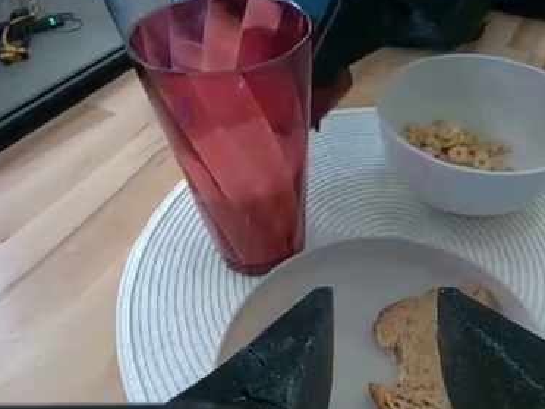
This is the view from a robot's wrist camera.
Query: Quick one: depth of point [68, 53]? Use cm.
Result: About 256 centimeters from the camera.
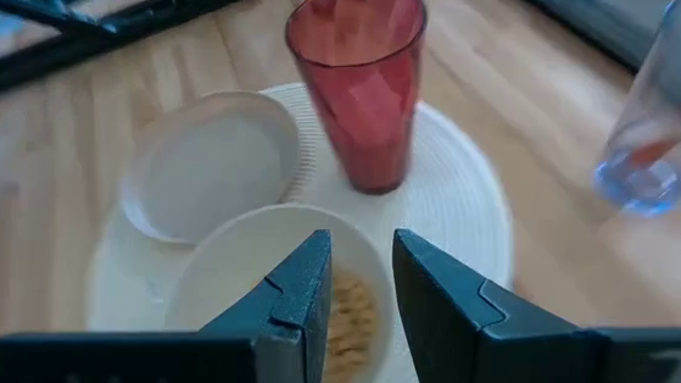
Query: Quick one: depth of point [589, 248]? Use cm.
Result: About 30 centimeters from the camera.
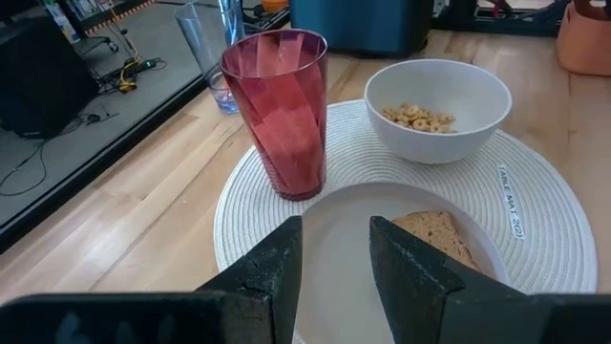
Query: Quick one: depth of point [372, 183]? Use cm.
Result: About 34 centimeters from the camera.
